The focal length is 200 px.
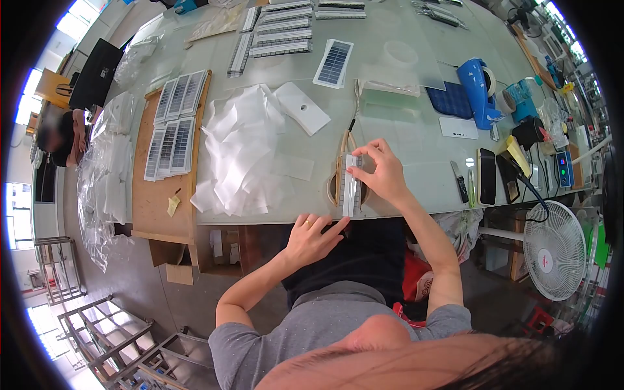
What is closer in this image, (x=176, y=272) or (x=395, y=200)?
(x=395, y=200)

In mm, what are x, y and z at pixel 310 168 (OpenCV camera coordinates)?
(-6, -63, 439)

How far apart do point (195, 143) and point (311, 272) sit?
1.473ft

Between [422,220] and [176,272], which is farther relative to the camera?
[176,272]

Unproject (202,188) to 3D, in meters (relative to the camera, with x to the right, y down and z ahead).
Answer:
(-0.261, -0.021, 0.421)

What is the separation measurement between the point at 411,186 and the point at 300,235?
0.28 metres

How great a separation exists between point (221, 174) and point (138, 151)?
387 mm

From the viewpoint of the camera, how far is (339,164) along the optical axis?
40.6 centimetres

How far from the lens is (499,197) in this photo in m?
0.42

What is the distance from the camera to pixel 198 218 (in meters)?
0.45

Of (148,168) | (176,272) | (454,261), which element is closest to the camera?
(454,261)

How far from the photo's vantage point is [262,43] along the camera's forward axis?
361 millimetres

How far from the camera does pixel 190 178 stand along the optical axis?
16.87 inches

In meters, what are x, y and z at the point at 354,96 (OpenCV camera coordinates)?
(0.101, -0.247, 0.443)

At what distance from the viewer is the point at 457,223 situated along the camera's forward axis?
0.82 metres

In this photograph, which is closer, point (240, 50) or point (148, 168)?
point (240, 50)

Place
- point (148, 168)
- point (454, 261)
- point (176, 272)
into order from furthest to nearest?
point (176, 272) > point (148, 168) > point (454, 261)

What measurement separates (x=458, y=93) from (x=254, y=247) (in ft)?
3.82

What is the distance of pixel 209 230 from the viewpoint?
1.00m

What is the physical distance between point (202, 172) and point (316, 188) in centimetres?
29.5

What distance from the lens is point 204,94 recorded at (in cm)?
44.5

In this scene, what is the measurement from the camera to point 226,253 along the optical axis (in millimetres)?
1063

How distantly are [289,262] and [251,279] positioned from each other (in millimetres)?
94
